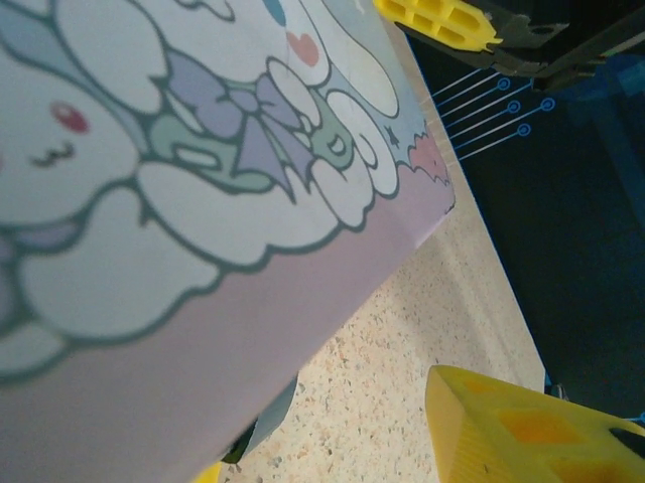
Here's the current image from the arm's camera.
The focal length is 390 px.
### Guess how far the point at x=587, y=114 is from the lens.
524 millimetres

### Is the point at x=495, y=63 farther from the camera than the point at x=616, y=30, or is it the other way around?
the point at x=495, y=63

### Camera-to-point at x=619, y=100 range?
505 millimetres

